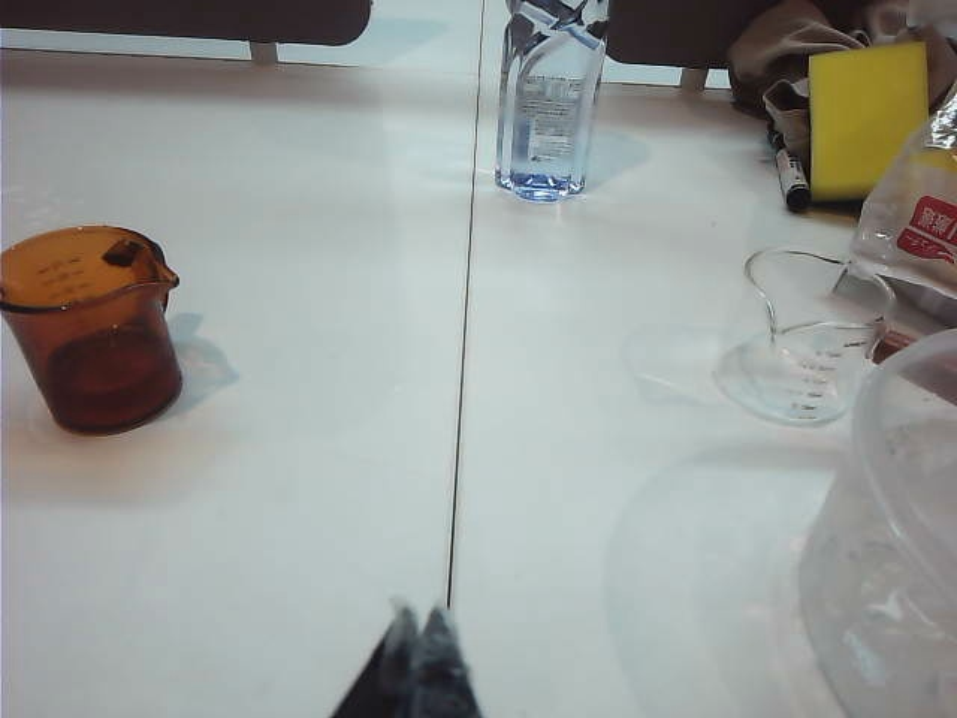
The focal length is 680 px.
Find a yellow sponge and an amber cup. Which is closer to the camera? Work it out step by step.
Yellow sponge: pixel (868, 112), depth ≈ 44.2 cm
Amber cup: pixel (90, 328), depth ≈ 24.1 cm
Comparison: 24.1 < 44.2
Answer: amber cup
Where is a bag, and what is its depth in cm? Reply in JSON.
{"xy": [927, 225], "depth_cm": 34.0}
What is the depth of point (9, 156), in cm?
45.7
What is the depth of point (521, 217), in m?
0.428
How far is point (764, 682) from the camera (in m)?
0.203
